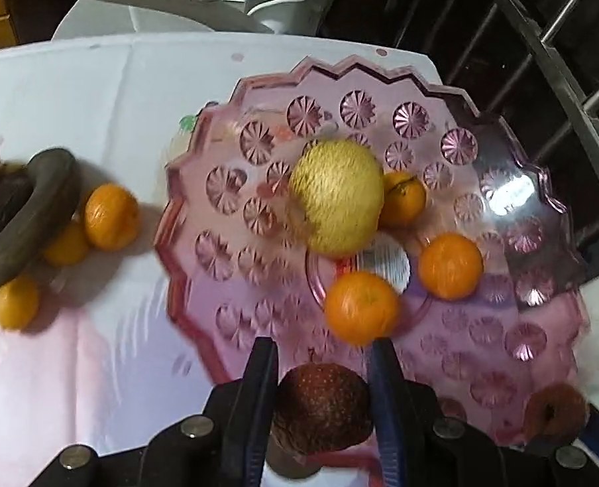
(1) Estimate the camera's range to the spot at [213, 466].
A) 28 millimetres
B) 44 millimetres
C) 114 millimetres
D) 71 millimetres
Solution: D
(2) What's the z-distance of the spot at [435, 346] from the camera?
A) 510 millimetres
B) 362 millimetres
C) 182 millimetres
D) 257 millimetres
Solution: D
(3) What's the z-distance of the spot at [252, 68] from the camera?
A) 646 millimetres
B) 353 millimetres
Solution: B
